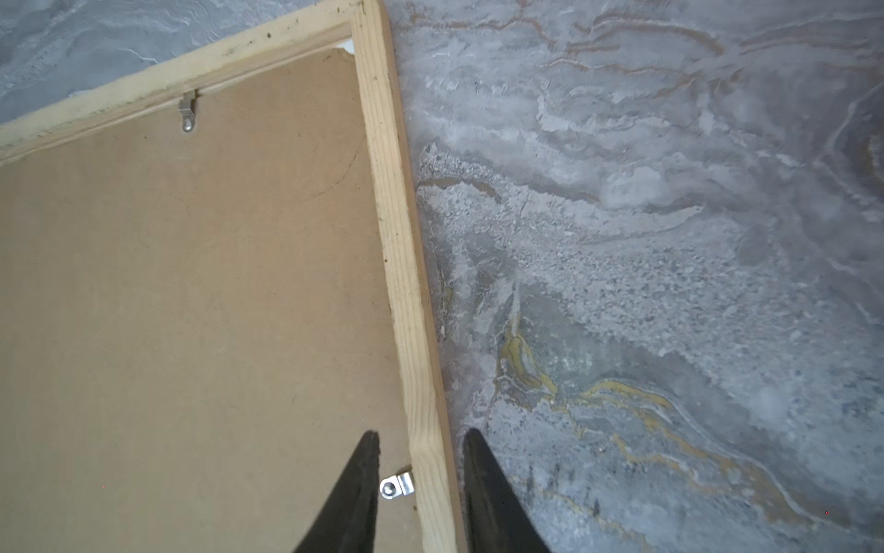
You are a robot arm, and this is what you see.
Question: Check the wrist cam and decide if the hand goes up or down to aim at the small silver metal clip at (x=397, y=486). Answer in a sentence.
Answer: It's down.

Question: lateral offset of the small silver metal clip at (x=397, y=486) from the end effector's fingertips. Tell me briefly.
Answer: Best guess: 0.009 m to the left.

Question: Along the tool's pointing axis, how far past the tip is the small silver metal clip at (x=397, y=486)? Answer in a sentence.
Answer: That'd be 0.024 m.

